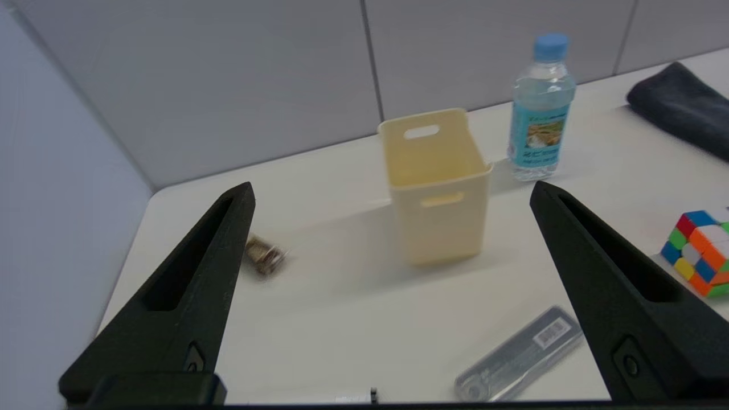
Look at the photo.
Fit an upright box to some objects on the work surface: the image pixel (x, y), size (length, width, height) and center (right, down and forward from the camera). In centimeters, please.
- beige plastic basket: [438, 177]; [27.1, 9.9, 12.2]; [7.4, -6.8, 46.8] cm

